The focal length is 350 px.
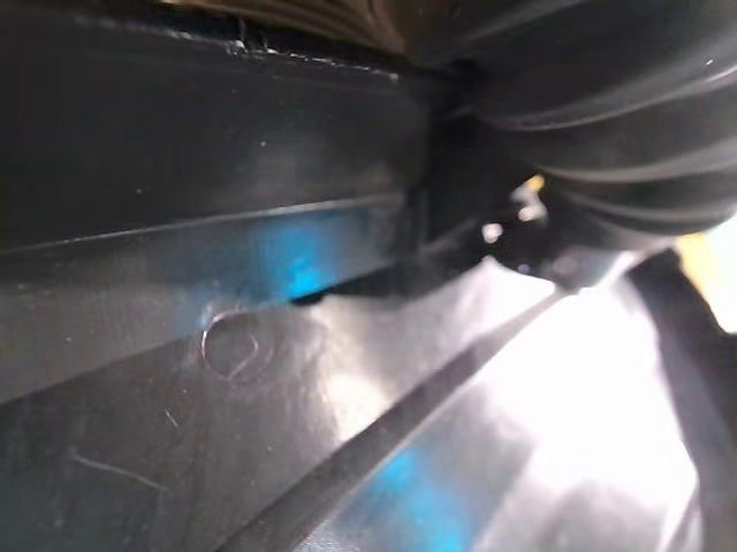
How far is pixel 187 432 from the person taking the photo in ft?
0.250

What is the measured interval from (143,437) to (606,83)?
0.098 meters

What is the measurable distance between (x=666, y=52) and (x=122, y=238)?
9.1cm

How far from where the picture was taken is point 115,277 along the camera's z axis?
0.069 m

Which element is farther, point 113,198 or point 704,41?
point 113,198

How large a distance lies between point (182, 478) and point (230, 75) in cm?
8.0

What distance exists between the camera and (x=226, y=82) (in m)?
0.063

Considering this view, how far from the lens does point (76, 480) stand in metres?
0.063

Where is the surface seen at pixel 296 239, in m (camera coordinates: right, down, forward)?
(-0.023, -0.014, 0.099)

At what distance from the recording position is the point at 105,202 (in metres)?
0.064

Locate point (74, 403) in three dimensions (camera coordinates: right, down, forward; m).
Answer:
(-0.057, 0.021, 0.065)

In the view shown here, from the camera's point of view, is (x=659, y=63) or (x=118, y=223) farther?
(x=118, y=223)

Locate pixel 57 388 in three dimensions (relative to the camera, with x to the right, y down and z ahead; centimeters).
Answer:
(-5.9, 1.8, 6.4)

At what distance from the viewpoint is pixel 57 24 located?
0.047 meters

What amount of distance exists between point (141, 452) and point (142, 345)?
0.021 meters

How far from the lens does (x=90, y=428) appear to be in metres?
0.066

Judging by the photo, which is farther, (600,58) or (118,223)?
(118,223)

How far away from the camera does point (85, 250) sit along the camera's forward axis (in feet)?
0.216

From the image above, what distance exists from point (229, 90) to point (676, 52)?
67mm

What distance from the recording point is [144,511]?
6.7 cm
